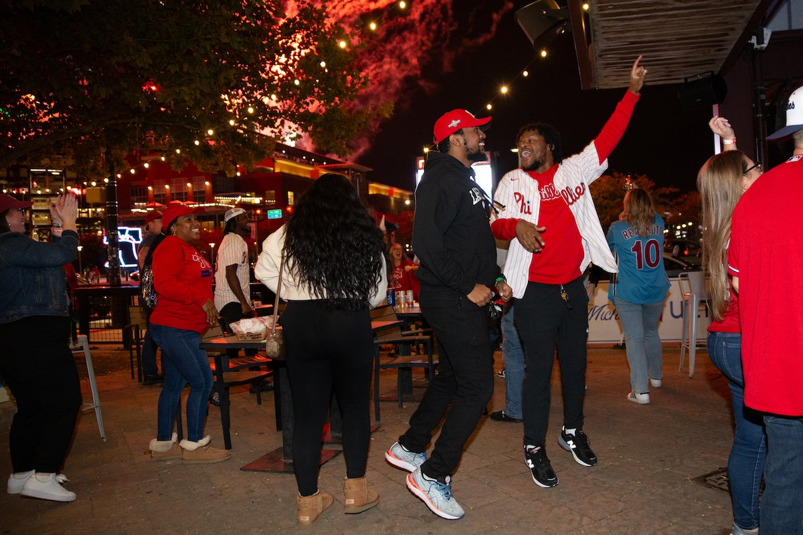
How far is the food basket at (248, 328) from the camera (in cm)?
502.7
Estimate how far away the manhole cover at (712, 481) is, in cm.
414.8
